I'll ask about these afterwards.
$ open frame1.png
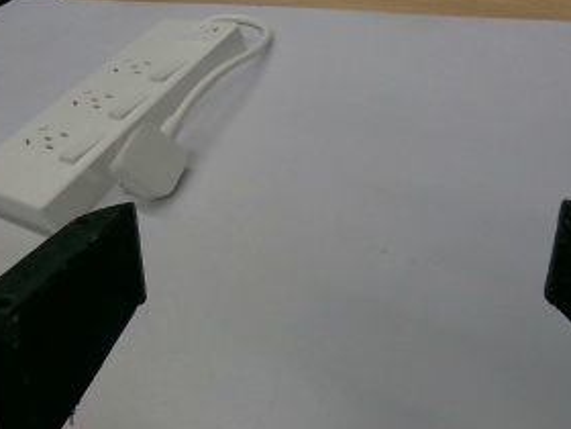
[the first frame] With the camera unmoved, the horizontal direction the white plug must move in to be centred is right.
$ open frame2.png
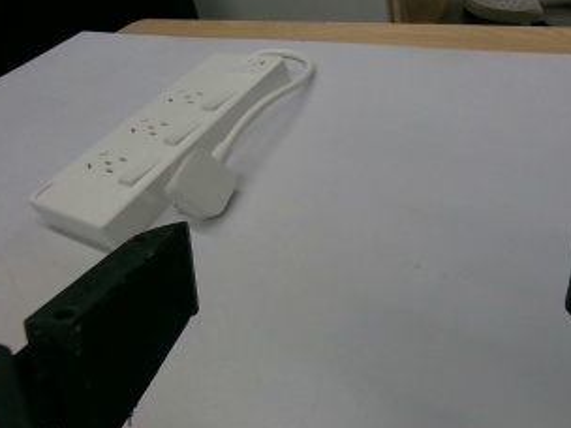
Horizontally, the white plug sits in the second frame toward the left.
